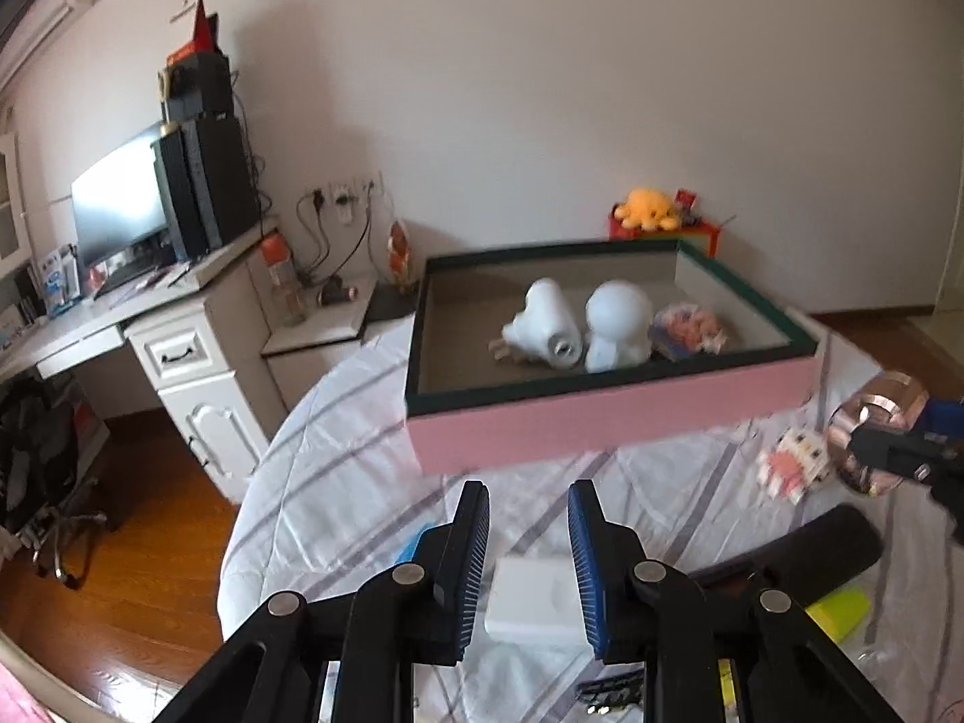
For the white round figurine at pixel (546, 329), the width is 5.2 centimetres.
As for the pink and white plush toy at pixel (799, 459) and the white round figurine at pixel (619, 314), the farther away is the white round figurine.
